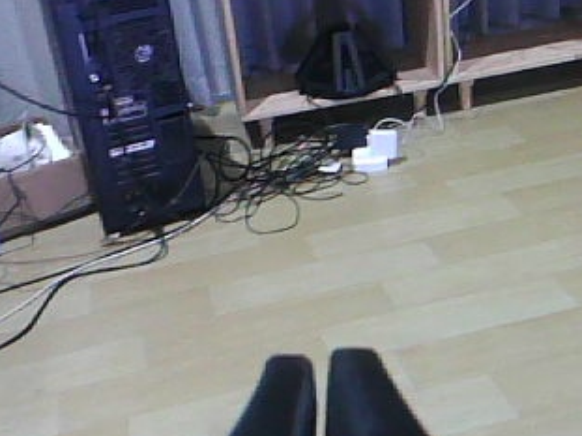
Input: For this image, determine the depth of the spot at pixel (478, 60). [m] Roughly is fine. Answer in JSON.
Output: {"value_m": 2.7}
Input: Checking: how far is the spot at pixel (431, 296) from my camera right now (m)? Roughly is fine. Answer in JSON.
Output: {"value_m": 1.8}
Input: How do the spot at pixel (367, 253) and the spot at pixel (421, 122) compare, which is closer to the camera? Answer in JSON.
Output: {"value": "spot at pixel (367, 253)"}
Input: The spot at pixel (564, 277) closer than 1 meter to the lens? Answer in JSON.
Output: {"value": false}
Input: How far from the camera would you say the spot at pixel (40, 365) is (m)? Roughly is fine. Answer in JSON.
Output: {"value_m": 1.8}
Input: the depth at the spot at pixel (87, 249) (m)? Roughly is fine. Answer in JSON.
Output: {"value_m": 2.2}
